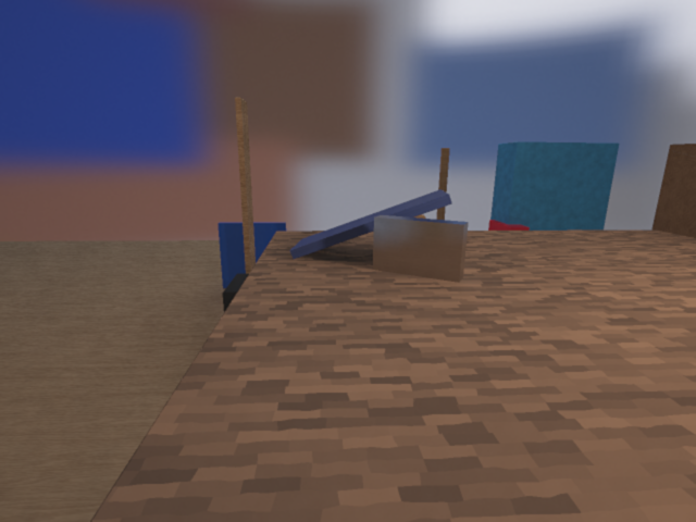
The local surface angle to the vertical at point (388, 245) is 0 deg.
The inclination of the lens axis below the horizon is 15 deg.
